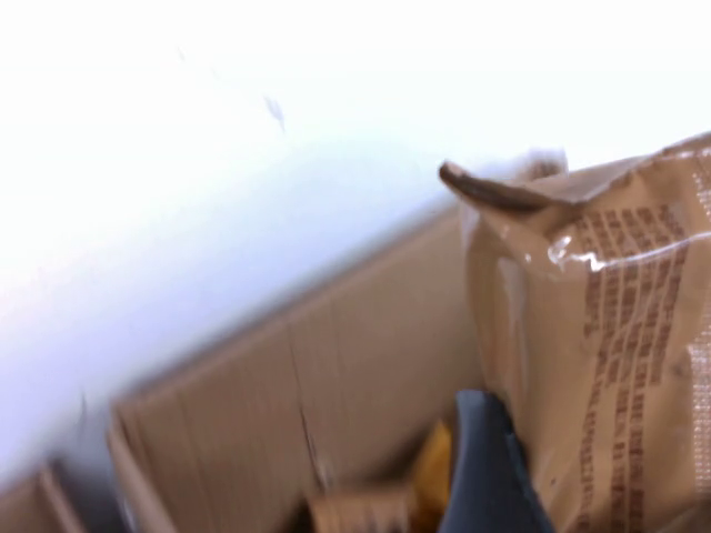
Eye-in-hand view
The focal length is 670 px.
the spot at pixel (519, 481) to the spot at pixel (537, 464) straight line (inches): 1
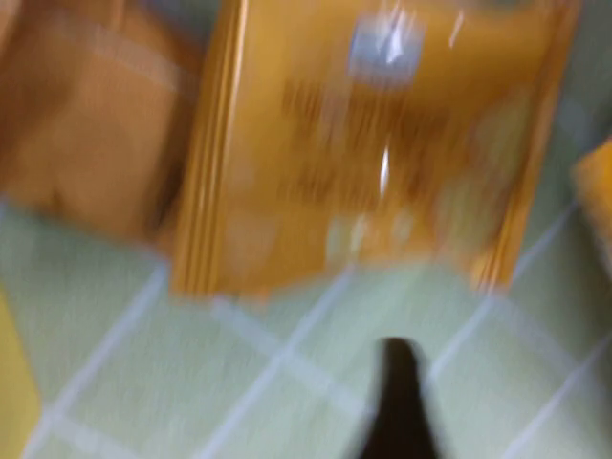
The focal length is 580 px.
the spot at pixel (272, 326) to the spot at pixel (203, 20) straight line (inches): 4
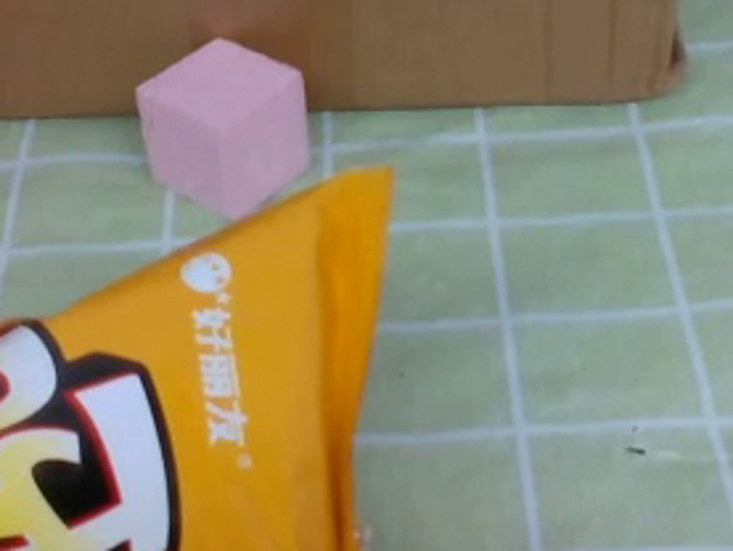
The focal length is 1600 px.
the spot at pixel (136, 300) to the spot at pixel (340, 356) straight line (inches): 2
